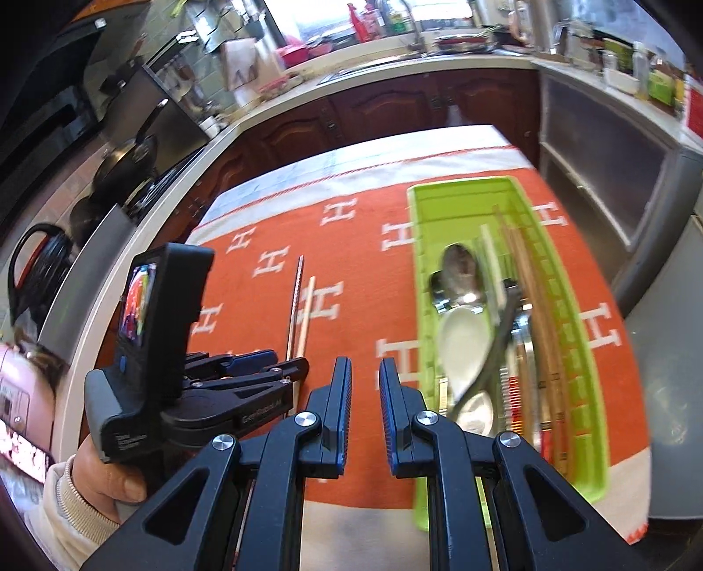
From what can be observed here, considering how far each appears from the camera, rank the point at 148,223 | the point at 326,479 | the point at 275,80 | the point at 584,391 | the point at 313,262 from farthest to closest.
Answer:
the point at 275,80 > the point at 148,223 > the point at 313,262 > the point at 326,479 > the point at 584,391

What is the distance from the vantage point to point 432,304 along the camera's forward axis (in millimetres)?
226

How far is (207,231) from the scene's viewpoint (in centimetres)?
48.1

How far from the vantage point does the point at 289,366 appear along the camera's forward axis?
0.699 feet

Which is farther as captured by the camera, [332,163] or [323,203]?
[332,163]

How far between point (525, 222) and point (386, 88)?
2.569 feet

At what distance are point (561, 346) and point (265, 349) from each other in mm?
275

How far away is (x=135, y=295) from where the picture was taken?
0.364 ft

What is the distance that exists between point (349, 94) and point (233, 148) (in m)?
0.439

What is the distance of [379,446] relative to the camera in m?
0.184

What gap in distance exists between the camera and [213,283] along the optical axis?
0.366 m

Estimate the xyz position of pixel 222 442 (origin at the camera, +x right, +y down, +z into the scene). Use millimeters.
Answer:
(-42, 43, 65)

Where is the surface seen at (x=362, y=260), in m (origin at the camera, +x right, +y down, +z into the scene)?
(0.000, -0.045, 0.296)

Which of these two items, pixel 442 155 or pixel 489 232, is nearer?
pixel 489 232

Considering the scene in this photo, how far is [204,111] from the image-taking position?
0.812m

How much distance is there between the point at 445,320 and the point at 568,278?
0.144 meters

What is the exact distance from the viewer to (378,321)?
24.7cm

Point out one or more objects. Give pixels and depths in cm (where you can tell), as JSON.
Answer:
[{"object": "green utensil tray", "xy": [424, 308], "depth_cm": 19.0}, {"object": "grey appliance", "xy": [615, 176]}]
